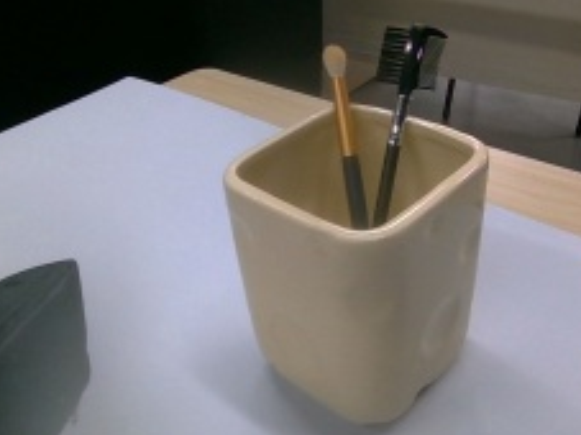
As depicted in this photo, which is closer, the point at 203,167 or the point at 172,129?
the point at 203,167

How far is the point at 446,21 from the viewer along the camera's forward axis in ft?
4.825

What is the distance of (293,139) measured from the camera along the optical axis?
23.8 cm

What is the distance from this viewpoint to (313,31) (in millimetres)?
1354

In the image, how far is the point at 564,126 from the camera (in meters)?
1.741

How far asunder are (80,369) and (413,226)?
121 mm

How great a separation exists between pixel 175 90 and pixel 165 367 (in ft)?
1.385

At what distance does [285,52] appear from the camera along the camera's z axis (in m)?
1.301

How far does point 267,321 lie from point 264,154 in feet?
0.234

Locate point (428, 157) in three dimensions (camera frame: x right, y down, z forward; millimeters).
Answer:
(58, -25, 233)

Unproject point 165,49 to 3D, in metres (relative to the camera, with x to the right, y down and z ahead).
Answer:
(-0.229, -0.306, 1.032)

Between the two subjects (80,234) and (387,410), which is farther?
(80,234)

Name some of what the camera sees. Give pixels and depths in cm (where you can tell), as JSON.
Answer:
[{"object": "gold-handled brush", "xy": [344, 116], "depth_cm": 24.4}, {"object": "black comb-tipped brush", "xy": [403, 88]}, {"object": "cup", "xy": [354, 282], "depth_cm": 18.3}]

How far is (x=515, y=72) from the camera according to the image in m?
1.415

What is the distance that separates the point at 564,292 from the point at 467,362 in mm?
74

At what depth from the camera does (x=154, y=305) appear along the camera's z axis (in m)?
0.319

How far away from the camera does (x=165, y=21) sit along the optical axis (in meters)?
1.013

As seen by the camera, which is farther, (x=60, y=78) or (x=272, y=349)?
(x=60, y=78)
